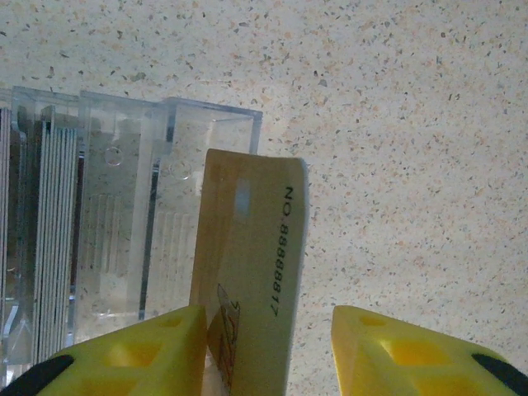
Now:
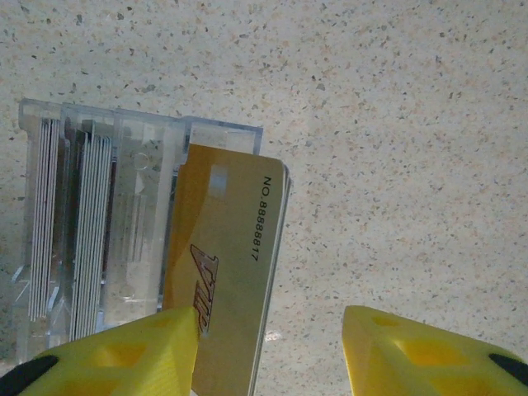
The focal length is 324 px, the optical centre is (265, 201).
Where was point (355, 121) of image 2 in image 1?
[357, 120]
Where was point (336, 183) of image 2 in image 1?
[336, 185]
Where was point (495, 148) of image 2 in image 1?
[489, 152]
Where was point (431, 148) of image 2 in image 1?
[429, 150]
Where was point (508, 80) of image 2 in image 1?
[503, 84]
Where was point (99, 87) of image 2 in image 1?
[81, 72]
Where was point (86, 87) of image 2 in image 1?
[65, 71]
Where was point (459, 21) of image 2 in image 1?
[459, 22]
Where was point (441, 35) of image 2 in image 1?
[442, 35]
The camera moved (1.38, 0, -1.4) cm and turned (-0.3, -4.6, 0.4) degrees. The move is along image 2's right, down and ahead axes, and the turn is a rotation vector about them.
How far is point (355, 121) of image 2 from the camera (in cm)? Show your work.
Same point in image 1: (357, 120)
Lens distortion: small
Without the rotation = (357, 120) rotated by (0.3, 4.6, -0.4) degrees = (385, 115)
Shift in x = 385 - 355 = 30 px
Pixels from centre = 385 - 265 = 120 px
Depth = (focal length · move right - pixels from centre · move ahead) / shift = (324 · 1.38 - 120 · (-1.4)) / 30 = (447.12 - (-168)) / 30 = 615.12 / 30 = 20.5 cm
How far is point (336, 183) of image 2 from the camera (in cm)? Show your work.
Same point in image 1: (336, 185)
Lens distortion: small
Without the rotation = (336, 185) rotated by (0.3, 4.6, -0.4) degrees = (364, 182)
Shift in x = 364 - 336 = 28 px
Pixels from centre = 364 - 265 = 99 px
Depth = (focal length · move right - pixels from centre · move ahead) / shift = (324 · 1.38 - 99 · (-1.4)) / 28 = (447.12 - (-138.6)) / 28 = 585.72 / 28 = 20.9 cm
